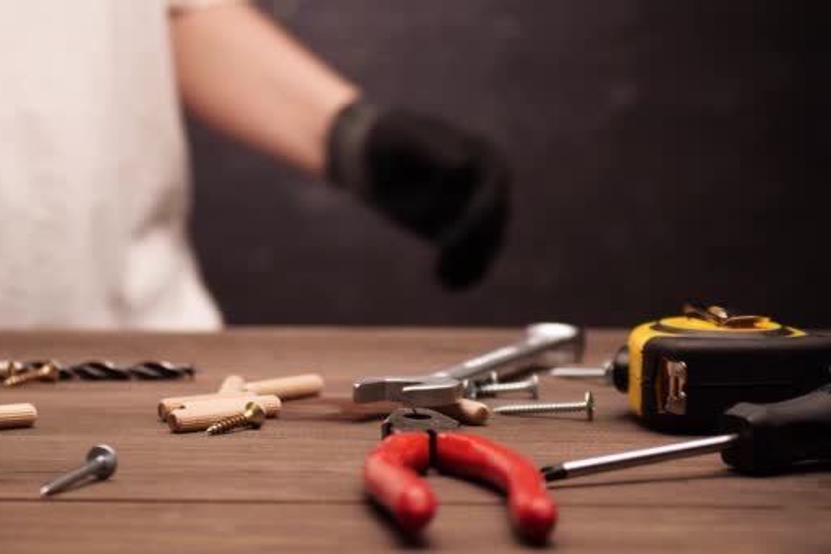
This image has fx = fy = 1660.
**Question:** I'm about to grab the black work glove at (425,183). How wide is it, in centimetres? Round it. Return JSON.
**Answer:** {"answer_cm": 9}

**Question:** In the real world, how long is the wooden dowel at (216,412), in centimetres? Round it. Return JSON.
**Answer:** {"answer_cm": 4}

**Question:** Of the black work glove at (425,183) and the wooden dowel at (216,412), which lies nearer to the camera? Return JSON.
**Answer:** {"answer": "wooden dowel"}

**Question:** The metal screw at (551,407) length, in centimetres? Round it. Return JSON.
**Answer:** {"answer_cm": 4}

**Question:** Give me the direct distance from the red handled pliers at (454,459) to the wooden dowel at (216,412). Answer in centimetres. Round it. Return JSON.
**Answer:** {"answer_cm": 10}

**Question:** The metal screw at (551,407) and the red handled pliers at (454,459): which is further from the camera? Return JSON.
**Answer:** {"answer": "metal screw"}

